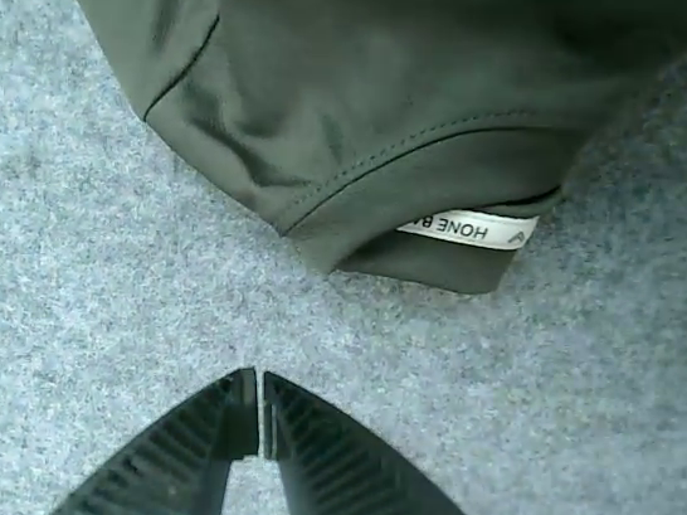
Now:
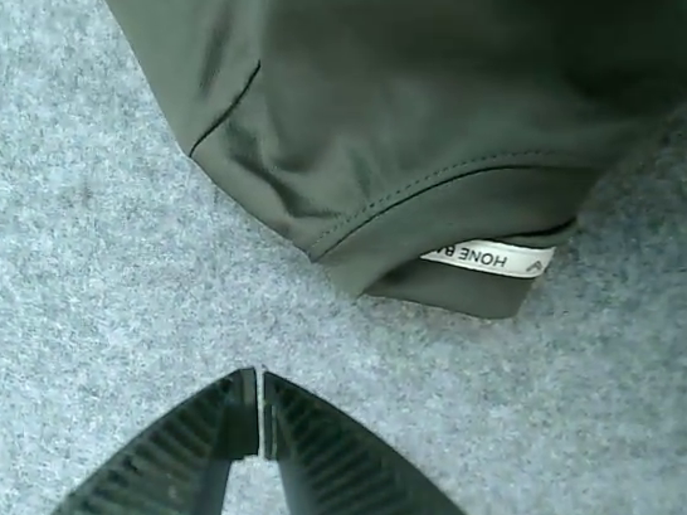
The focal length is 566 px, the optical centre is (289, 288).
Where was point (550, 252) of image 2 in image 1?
[533, 222]
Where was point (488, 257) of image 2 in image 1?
[468, 228]
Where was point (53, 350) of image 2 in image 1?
[4, 334]
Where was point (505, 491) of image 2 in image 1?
[483, 470]
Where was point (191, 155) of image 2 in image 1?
[146, 119]
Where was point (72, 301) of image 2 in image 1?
[22, 281]
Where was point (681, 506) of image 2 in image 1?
[660, 481]
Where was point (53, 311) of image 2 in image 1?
[2, 292]
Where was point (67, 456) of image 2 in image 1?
[24, 446]
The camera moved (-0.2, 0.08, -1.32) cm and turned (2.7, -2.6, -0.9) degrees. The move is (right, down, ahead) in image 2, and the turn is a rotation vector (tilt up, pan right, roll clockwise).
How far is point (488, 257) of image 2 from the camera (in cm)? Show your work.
In image 1: (468, 228)
Lens distortion: small
With the camera's turn undone = (468, 228) rotated by (-2.7, 2.6, 0.9) degrees = (497, 257)
Parallax in x = 497 - 488 = 9 px, too small to triangulate
Depth by eye ≈ 16.8 cm
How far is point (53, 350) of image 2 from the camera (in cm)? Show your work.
In image 1: (4, 334)
Lens distortion: small
With the camera's turn undone = (4, 334) rotated by (-2.7, 2.6, 0.9) degrees = (33, 355)
Parallax in x = 33 - 53 = -20 px
Pixels from centre = 33 - 289 = -256 px
Depth = (focal length × move right - pixels from centre × move ahead) / parallax = (566 × (-0.2) - (-256) × (-1.32)) / (-20) = (-113.2 - 337.92) / (-20) = -451.12 / (-20) = 22.6 cm
